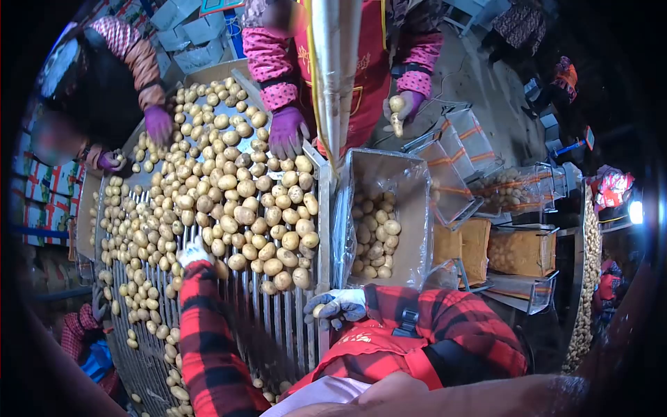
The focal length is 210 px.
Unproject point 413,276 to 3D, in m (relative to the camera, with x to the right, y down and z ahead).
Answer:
(0.233, 0.182, 0.581)

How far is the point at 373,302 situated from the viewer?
0.44 metres

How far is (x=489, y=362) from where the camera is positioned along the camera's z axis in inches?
5.00

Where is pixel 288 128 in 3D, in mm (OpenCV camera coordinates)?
(-121, -229, 523)

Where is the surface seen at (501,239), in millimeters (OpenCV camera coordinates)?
(1145, 169, 1119)

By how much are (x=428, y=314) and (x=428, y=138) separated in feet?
2.05

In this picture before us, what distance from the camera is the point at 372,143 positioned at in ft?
4.71

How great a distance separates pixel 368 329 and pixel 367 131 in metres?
0.71

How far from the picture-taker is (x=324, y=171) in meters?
0.56

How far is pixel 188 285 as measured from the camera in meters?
0.35

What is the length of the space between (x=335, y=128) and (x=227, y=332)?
1.422 feet

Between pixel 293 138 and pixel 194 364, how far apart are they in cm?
55.6

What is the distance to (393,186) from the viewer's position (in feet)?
2.34

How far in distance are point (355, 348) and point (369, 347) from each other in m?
0.02

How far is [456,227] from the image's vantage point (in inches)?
25.89

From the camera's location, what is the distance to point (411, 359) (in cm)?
20.2

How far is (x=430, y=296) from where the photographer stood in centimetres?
38.7

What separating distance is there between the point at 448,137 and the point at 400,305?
0.71 metres
